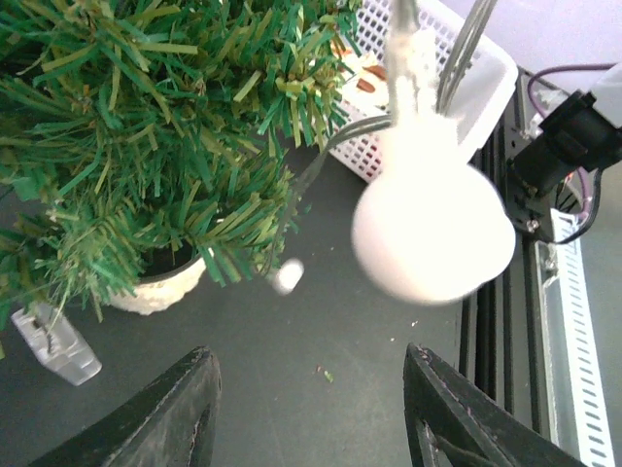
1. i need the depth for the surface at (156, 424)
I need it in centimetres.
6.1 cm from the camera.
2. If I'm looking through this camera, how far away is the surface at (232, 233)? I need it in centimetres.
Looks like 15.7 cm.
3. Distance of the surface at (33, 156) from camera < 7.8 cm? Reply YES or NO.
NO
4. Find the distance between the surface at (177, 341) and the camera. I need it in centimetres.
Close to 28.0 cm.
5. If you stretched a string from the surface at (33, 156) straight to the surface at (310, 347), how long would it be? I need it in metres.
I'd say 0.248 m.
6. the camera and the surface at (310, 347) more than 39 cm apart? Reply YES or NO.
NO
